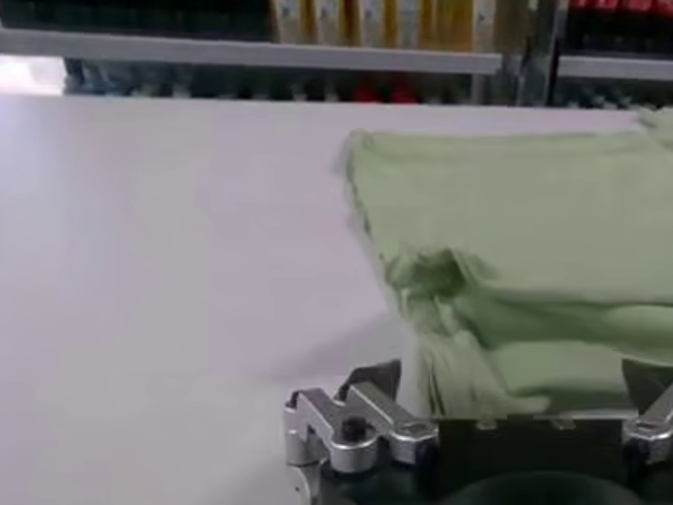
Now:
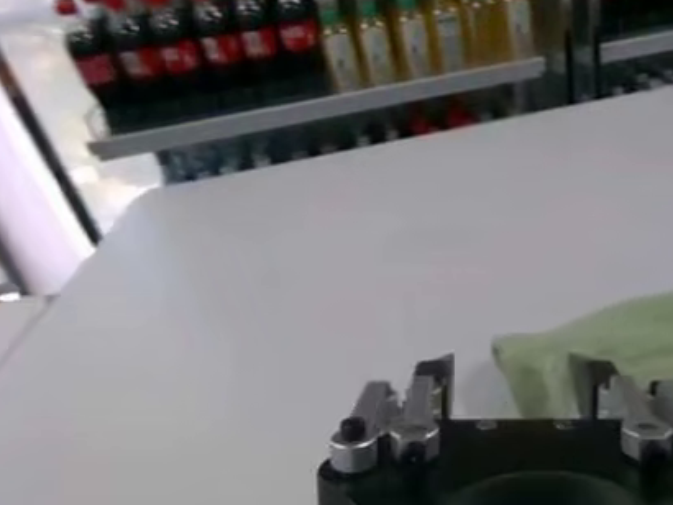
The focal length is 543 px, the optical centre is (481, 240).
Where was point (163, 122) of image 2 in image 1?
[68, 26]
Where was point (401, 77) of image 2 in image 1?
[349, 42]
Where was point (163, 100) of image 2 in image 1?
[73, 3]
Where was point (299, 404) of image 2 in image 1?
[39, 389]
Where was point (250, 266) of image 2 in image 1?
[68, 207]
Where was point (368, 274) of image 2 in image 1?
[201, 245]
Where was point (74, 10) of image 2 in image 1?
out of view
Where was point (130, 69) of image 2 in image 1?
out of view
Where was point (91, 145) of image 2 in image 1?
out of view
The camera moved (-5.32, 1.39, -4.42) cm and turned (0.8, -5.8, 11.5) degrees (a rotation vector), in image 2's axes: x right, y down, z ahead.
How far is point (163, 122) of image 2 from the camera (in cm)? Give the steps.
Match in image 1: (68, 26)
Lens distortion: small
Without the rotation = (68, 26) rotated by (-0.8, 5.8, -11.5) degrees = (120, 124)
Parallax in x = 120 - 163 = -43 px
Pixels from centre = 120 - 481 = -361 px
Depth = (focal length × move right - pixels from centre × move ahead) / parallax = (543 × (-5.32) - (-361) × (-4.42)) / (-43) = (-2888.76 - 1595.62) / (-43) = -4484.38 / (-43) = 104.3 cm
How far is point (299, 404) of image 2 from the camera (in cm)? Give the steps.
Match in image 1: (39, 389)
Lens distortion: small
Without the rotation = (39, 389) rotated by (-0.8, 5.8, -11.5) degrees = (157, 461)
Parallax in x = 157 - 299 = -142 px
Pixels from centre = 157 - 481 = -324 px
Depth = (focal length × move right - pixels from centre × move ahead) / parallax = (543 × (-5.32) - (-324) × (-4.42)) / (-142) = (-2888.76 - 1432.08) / (-142) = -4320.84 / (-142) = 30.4 cm
